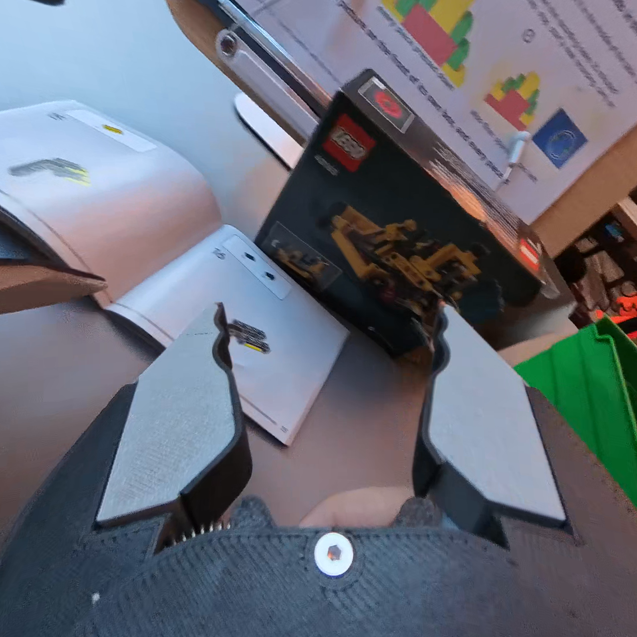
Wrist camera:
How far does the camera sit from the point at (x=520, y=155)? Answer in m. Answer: Maybe 0.216 m.
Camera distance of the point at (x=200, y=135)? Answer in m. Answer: That's 0.269 m.
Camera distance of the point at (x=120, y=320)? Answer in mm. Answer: I'd estimate 169 mm.
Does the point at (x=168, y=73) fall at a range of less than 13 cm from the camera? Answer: No.
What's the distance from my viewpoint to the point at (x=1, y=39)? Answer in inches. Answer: 8.5 in from the camera.
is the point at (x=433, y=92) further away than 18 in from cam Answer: No.
